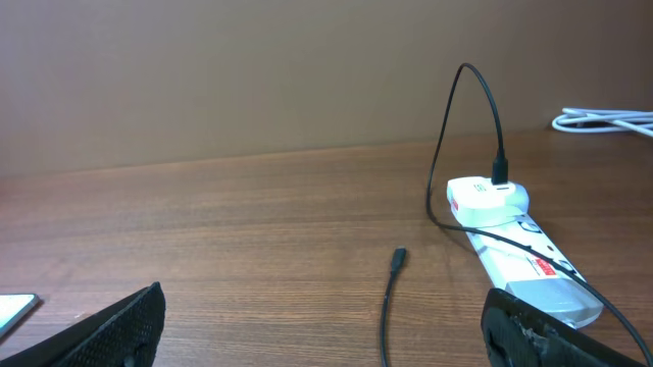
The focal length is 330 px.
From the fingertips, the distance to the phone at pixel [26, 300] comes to 17.2 in.
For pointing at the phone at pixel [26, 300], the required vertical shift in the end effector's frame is down.
